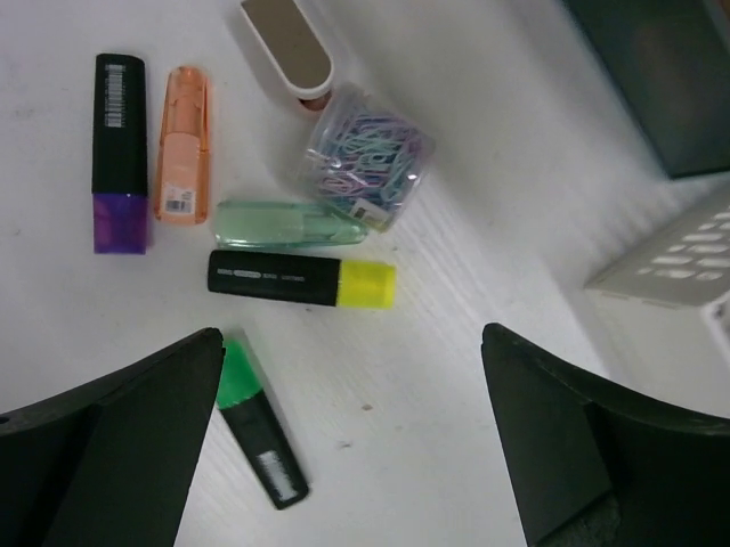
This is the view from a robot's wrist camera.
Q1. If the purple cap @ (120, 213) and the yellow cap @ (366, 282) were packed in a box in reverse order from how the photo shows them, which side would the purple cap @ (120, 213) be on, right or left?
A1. Right.

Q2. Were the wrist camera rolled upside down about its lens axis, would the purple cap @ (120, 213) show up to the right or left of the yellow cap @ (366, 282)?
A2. Right.

